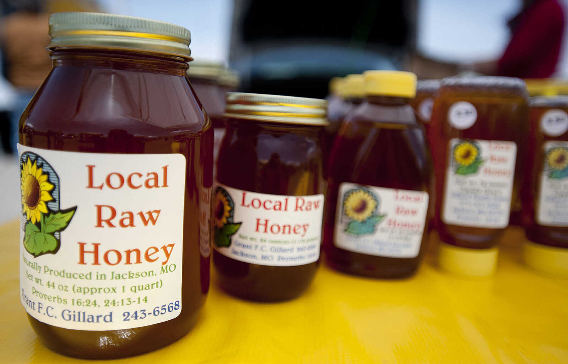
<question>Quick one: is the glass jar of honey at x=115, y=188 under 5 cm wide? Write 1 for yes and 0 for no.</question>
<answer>0</answer>
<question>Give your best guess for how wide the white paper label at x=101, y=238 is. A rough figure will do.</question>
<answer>9 cm.</answer>
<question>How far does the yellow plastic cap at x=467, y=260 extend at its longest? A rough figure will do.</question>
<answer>5 cm.</answer>
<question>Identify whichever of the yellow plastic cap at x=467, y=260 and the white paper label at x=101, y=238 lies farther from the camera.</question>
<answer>The yellow plastic cap.</answer>
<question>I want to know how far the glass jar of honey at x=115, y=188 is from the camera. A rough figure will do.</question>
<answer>25 cm.</answer>
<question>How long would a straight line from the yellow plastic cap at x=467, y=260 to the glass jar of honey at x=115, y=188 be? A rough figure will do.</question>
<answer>28 cm.</answer>
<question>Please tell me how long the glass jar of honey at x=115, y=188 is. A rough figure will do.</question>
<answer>17 cm.</answer>
